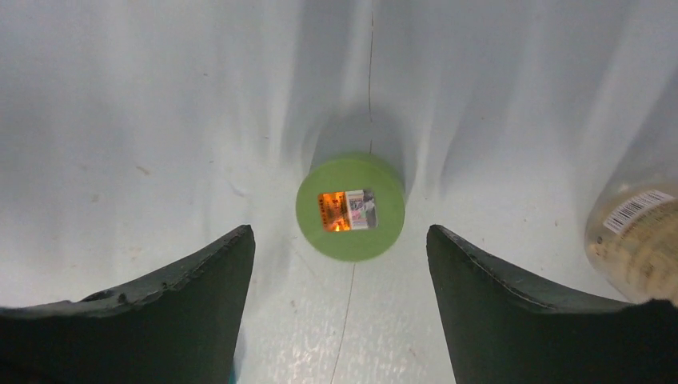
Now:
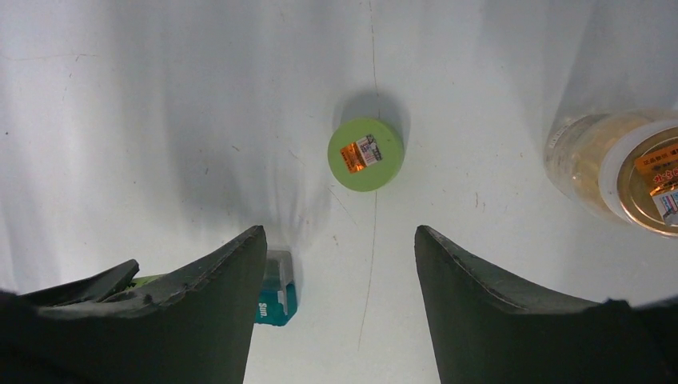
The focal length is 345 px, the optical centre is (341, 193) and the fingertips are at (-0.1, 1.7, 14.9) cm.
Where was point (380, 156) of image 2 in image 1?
[375, 222]
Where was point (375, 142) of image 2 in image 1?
[373, 202]
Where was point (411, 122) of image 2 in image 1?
[418, 163]
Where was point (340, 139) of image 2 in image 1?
[320, 183]
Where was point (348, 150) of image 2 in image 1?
[331, 199]
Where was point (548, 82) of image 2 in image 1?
[609, 135]
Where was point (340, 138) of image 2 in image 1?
[322, 182]
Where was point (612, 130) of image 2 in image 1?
out of view
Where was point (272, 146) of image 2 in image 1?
[205, 172]
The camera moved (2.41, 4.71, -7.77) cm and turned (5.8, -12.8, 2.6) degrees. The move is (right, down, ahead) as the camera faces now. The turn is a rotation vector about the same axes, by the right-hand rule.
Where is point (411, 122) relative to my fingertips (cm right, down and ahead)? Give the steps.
Match in image 1: (418, 163)
Lens distortion: small
Corrected for the turn = (418, 163) rotated by (-5.8, 12.8, -2.6) degrees = (503, 192)
Disparity in x = 503 - 411 = 92 px
Pixels from centre = 503 - 341 = 162 px
Depth = (focal length * move right - pixels from centre * move ahead) / disparity = (345 * 2.41 - 162 * (-7.77)) / 92 = (831.45 - (-1258.74)) / 92 = 2090.19 / 92 = 22.7 cm
Right of the camera = (x - centre x) * depth / focal length = (411 - 341) * 22.7 / 345 = 4.6 cm
Down from the camera = (y - centre y) * depth / focal length = (122 - 193) * 22.7 / 345 = -4.7 cm
Offset = (right, down, depth) - fingertips = (4.6, -4.7, 22.7) - (-0.1, 1.7, 14.9) = (4.7, -6.4, 7.8) cm
Between the fingers? no
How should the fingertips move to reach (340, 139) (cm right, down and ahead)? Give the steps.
Match in image 1: (320, 183)
Lens distortion: small
Corrected for the turn = (320, 183) rotated by (-5.8, 12.8, -2.6) degrees = (398, 217)
Disparity in y = 217 - 139 = 78 px
Pixels from centre = 217 - 193 = 24 px
Depth = (focal length * move down - pixels from centre * move ahead) / disparity = (345 * 4.71 - 24 * (-7.77)) / 78 = (1624.95 - (-186.48)) / 78 = 1811.43 / 78 = 23.2 cm
Right of the camera = (x - centre x) * depth / focal length = (340 - 341) * 23.2 / 345 = -0.1 cm
Down from the camera = (y - centre y) * depth / focal length = (139 - 193) * 23.2 / 345 = -3.6 cm
Offset = (right, down, depth) - fingertips = (-0.1, -3.6, 23.2) - (-0.1, 1.7, 14.9) = (0.0, -5.3, 8.3) cm
Between the fingers? no
